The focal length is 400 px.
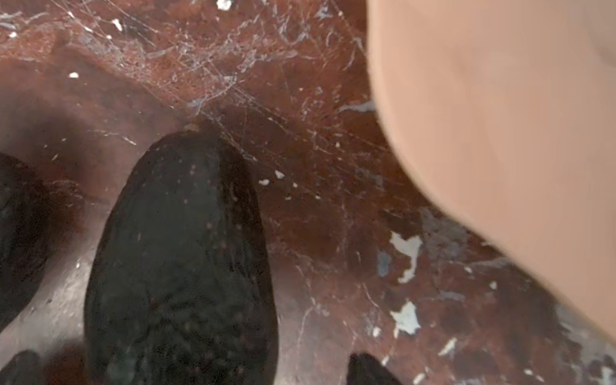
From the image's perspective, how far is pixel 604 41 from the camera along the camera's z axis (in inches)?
6.22

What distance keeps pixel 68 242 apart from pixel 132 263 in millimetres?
66

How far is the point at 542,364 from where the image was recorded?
0.581ft

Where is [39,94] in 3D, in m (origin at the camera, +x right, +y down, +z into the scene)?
(-0.106, -0.036, 0.137)

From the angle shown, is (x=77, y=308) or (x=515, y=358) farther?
(x=515, y=358)

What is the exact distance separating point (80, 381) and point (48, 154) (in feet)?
0.282

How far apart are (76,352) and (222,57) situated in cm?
12.4

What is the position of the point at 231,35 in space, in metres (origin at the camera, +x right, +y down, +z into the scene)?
(-0.029, -0.055, 0.147)

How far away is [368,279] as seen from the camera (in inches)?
6.49

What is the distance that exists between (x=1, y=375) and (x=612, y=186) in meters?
0.167

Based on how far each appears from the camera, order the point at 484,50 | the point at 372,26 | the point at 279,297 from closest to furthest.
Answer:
the point at 372,26, the point at 484,50, the point at 279,297

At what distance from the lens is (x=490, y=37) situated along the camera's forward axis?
139 millimetres

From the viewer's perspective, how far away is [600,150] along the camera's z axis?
0.150 meters

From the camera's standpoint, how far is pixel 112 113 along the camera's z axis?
5.62 inches

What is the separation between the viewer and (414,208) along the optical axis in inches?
6.48

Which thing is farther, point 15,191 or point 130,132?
point 130,132

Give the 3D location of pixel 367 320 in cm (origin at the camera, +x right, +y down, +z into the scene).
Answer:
(1.8, 4.3, 16.7)

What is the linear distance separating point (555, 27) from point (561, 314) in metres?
0.091

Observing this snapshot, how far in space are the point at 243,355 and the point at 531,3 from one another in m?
0.133

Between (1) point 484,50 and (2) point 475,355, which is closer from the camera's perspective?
(1) point 484,50

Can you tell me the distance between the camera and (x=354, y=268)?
16.4 centimetres

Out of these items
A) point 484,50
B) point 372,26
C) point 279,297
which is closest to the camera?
point 372,26

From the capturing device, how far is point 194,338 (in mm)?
100
